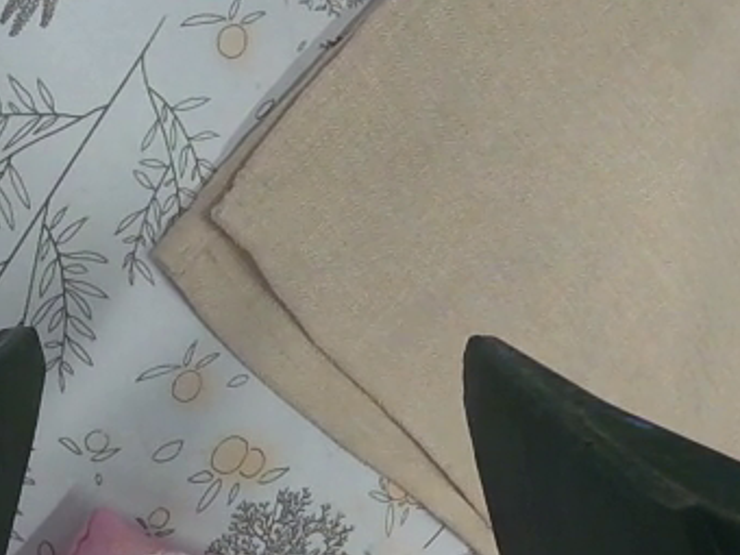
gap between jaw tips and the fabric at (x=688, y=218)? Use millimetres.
It measures 212 millimetres.
